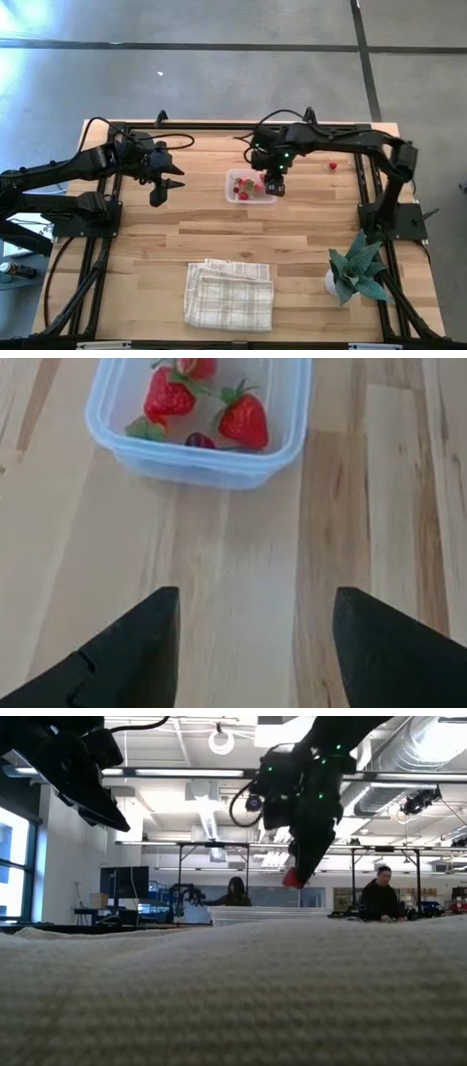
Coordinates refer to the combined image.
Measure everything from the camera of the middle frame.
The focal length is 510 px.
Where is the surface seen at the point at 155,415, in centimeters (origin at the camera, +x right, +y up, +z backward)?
(-5.0, 7.4, -32.2)

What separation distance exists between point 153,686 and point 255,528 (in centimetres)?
22.8

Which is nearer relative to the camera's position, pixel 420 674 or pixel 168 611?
pixel 420 674

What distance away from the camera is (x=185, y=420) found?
0.33m

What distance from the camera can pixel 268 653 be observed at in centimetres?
27.2

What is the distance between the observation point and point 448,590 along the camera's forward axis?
0.30m

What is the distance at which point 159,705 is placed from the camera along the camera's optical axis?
84 mm

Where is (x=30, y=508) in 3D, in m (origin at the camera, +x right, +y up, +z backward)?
(-0.120, 0.015, -0.299)

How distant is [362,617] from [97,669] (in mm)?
47

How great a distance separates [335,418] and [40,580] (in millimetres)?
215

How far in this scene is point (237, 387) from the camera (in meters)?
0.35

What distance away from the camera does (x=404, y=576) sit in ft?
0.98

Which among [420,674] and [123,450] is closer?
[420,674]

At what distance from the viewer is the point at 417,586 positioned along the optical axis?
0.30 metres

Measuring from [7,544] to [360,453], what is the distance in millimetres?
225

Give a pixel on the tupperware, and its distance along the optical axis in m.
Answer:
(204,371), 0.338 m

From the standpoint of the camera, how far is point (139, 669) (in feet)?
0.23
